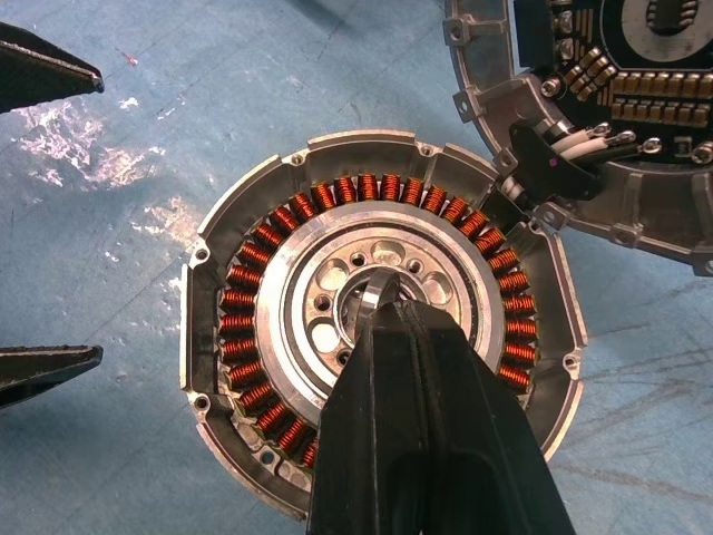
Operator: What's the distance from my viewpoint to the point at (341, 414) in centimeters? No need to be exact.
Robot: 7
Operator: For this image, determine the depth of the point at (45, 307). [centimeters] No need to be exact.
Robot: 13
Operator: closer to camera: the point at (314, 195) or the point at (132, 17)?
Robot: point at (314, 195)
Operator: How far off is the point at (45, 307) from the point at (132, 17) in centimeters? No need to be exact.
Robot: 12
